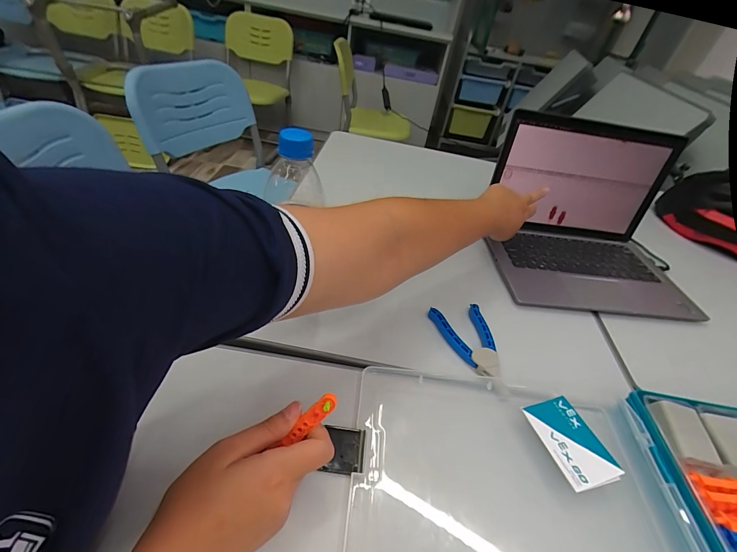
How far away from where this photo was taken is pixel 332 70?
6.188ft

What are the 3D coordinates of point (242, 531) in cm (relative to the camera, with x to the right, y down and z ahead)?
(-8.1, 16.5, 22.2)

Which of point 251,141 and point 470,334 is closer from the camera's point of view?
point 470,334

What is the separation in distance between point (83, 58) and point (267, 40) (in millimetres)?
856

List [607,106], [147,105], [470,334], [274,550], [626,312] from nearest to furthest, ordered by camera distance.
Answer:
1. [274,550]
2. [470,334]
3. [626,312]
4. [147,105]
5. [607,106]

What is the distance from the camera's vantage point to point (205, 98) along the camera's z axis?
1.046 m

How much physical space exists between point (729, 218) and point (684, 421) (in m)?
0.527

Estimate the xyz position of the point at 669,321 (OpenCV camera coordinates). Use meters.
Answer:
(0.426, 0.064, 0.488)

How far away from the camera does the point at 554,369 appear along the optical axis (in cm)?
43.8

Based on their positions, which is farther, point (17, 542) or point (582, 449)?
point (582, 449)

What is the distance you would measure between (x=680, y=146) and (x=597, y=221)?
0.151m

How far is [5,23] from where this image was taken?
1468 mm

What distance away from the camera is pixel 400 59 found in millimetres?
1740

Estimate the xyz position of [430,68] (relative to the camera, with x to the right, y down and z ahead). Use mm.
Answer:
(322, -1079, 1788)

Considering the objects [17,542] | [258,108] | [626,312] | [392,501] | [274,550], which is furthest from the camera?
[258,108]

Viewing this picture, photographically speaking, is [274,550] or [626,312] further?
[626,312]

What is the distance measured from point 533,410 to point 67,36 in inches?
95.88

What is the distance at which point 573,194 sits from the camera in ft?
1.923

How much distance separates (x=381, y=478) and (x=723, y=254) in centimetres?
76.6

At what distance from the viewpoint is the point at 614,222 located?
2.005ft

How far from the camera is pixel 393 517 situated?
270mm

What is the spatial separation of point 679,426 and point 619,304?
0.715ft

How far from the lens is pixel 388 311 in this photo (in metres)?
0.440
